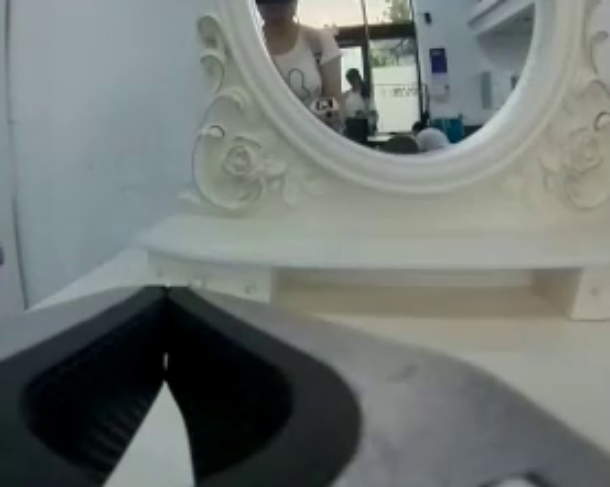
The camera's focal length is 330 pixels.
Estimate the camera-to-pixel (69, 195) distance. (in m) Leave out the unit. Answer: 0.587
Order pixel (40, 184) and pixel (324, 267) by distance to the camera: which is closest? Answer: pixel (324, 267)
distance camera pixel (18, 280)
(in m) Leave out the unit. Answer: 0.677
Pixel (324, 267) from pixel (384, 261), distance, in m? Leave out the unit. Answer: 0.067
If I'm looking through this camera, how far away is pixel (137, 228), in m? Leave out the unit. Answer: 0.594
